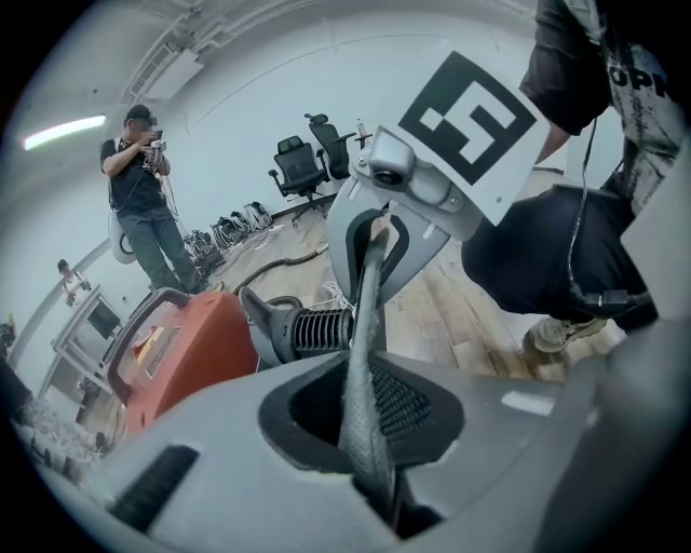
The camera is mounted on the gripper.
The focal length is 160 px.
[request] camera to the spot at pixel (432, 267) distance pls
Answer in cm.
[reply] approx. 70.6 cm
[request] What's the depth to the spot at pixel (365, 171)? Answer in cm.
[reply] approx. 10.9 cm
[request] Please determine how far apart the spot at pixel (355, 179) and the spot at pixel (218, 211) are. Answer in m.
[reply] approx. 3.486 m
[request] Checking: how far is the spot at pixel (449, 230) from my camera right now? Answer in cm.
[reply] approx. 11.4 cm
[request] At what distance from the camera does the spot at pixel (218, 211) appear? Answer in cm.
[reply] approx. 240.3 cm
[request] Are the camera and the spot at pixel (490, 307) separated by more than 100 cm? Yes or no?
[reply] no
